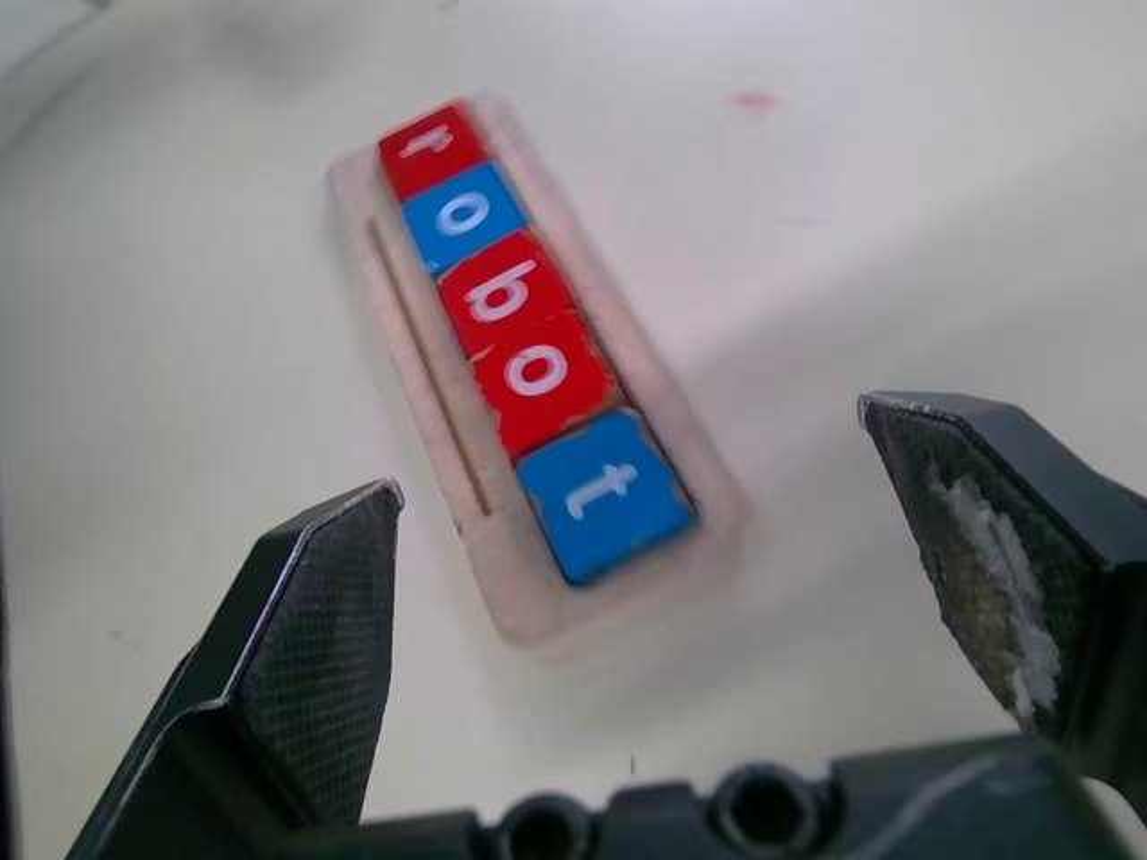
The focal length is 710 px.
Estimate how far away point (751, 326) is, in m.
0.17
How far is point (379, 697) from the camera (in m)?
0.09
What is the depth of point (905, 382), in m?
0.16
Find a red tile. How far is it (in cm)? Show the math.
Location: (508, 287)
Endpoints: (449, 315), (554, 264)
Span in the image = √((554 − 449)² + (315 − 264)²) = 117 px
Actual span ≈ 3.0 cm
Distance from the camera = focal length × actual span ÷ span in the image = 710 × 3.0 ÷ 117 = 18.2 cm
